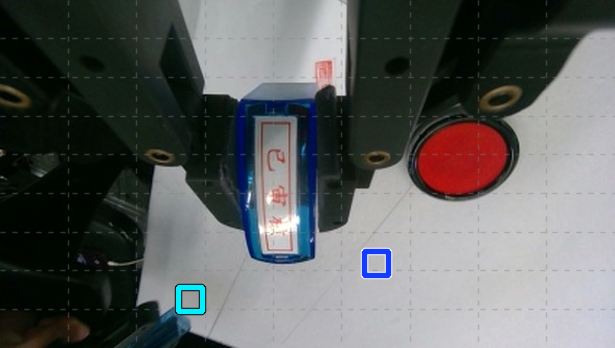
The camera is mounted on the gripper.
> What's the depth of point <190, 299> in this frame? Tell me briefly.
Depth: 391 mm.
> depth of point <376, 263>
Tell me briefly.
Its depth is about 296 mm.
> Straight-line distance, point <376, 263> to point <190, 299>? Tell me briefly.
I get 242 mm.
